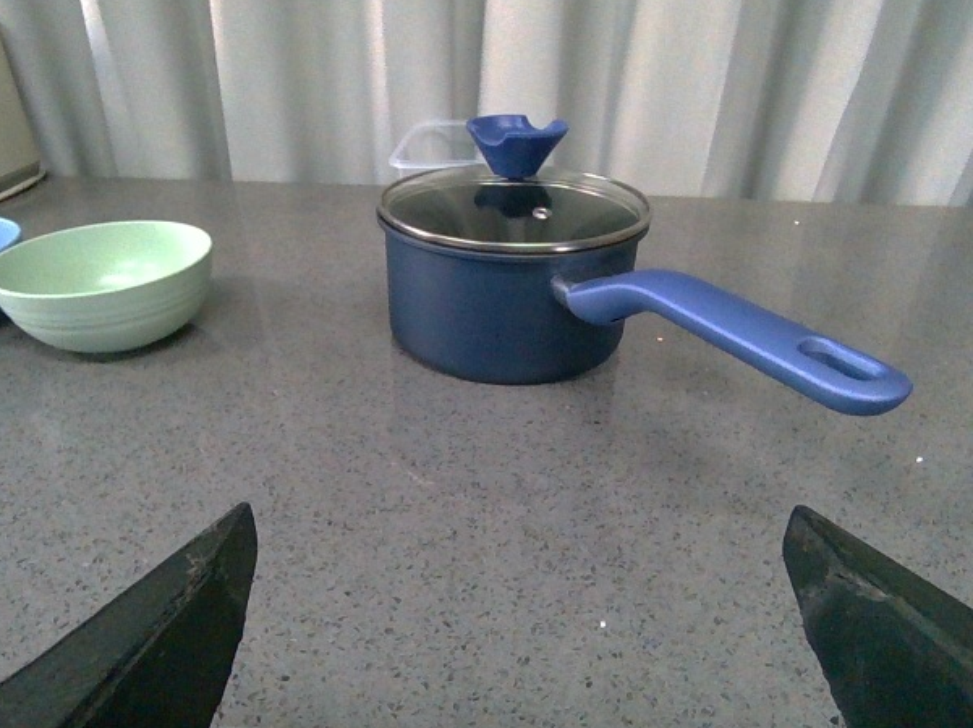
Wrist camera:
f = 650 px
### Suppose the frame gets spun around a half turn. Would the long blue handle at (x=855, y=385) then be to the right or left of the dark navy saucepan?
Left.

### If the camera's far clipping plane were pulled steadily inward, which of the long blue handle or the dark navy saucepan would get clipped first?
The dark navy saucepan.

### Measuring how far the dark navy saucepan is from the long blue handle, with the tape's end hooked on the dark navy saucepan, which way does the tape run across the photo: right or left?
Right.

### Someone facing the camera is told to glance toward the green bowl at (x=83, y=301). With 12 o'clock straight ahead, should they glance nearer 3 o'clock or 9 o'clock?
3 o'clock.

